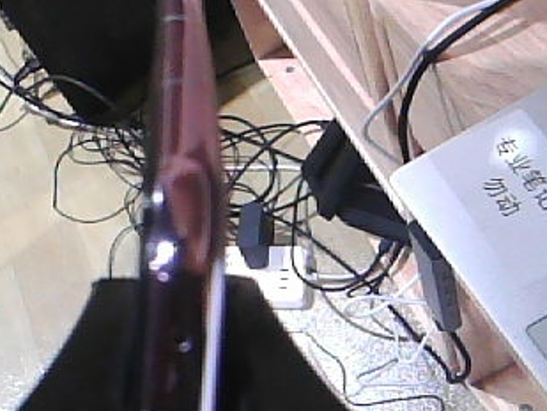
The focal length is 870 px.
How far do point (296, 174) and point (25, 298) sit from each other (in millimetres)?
489

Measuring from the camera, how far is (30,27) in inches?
53.81

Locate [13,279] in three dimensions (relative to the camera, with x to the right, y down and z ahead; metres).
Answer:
(-0.435, 0.126, 1.446)

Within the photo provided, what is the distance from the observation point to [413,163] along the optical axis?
439mm

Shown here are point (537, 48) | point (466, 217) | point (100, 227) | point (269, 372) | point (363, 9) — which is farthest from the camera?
point (100, 227)

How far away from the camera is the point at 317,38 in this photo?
75.4 centimetres

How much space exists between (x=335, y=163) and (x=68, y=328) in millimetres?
515

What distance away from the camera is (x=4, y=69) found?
1.72 metres

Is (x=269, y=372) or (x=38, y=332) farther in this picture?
(x=38, y=332)

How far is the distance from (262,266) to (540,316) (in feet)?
3.07

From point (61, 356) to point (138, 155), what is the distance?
1454mm

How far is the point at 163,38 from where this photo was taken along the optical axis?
0.12 meters

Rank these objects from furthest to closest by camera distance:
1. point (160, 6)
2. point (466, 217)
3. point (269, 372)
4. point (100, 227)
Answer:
point (100, 227) → point (466, 217) → point (160, 6) → point (269, 372)

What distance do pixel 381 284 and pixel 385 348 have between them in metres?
0.09

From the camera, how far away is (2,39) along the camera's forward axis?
177.7cm

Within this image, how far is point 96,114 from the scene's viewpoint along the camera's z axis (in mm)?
1571

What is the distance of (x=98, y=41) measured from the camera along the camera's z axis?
4.783ft

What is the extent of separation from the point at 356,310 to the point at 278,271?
0.402 ft

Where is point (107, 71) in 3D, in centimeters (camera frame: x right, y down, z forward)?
(-29.2, -23.6, 151.4)

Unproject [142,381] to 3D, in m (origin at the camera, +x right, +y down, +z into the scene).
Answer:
(-0.013, 0.018, 0.089)

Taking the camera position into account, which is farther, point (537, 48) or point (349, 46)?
point (349, 46)

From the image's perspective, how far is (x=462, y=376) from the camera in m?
0.97
